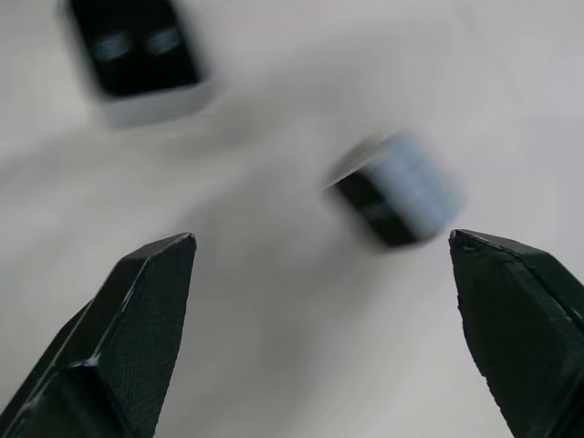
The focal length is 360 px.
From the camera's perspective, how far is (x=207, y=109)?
0.161 meters

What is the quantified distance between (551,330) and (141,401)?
7.4 centimetres

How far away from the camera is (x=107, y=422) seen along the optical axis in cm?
6.1

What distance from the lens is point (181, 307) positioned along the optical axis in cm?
8.9

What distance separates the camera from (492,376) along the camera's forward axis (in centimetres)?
7.7

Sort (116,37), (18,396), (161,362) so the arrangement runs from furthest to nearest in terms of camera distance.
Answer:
(116,37)
(161,362)
(18,396)

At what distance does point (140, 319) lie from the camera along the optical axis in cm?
6.6

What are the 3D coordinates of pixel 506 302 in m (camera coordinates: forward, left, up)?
(0.072, -0.044, -0.017)

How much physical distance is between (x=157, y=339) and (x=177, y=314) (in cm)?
1.3

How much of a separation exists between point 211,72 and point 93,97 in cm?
5.1

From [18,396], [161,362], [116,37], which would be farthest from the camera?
[116,37]

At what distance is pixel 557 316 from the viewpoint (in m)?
0.060

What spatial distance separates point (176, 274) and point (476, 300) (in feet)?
0.235

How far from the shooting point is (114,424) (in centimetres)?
6.1

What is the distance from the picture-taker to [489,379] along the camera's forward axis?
0.078m

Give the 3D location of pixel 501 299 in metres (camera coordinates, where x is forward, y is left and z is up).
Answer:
(0.074, -0.044, -0.017)

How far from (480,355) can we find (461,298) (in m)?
0.015

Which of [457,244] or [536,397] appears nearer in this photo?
[536,397]

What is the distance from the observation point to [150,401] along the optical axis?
0.069 m

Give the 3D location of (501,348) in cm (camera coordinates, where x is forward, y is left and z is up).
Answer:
(7.4, -4.5, -2.7)

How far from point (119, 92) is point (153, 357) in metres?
0.117

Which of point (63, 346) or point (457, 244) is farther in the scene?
point (457, 244)
